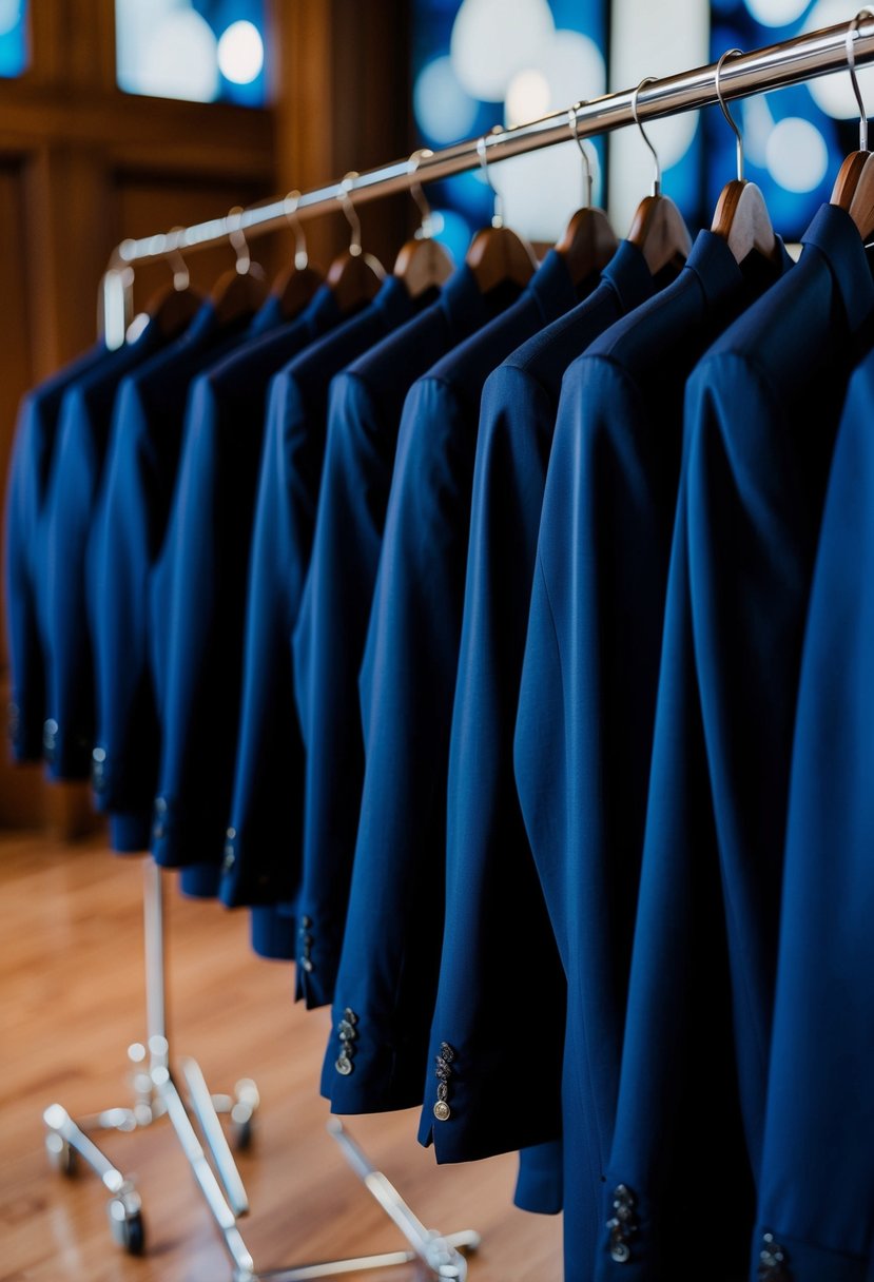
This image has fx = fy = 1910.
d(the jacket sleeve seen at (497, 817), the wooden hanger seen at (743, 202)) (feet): 1.6
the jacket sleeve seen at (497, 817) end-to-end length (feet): 1.9
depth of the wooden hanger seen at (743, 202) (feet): 4.5
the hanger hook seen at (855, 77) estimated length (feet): 0.3
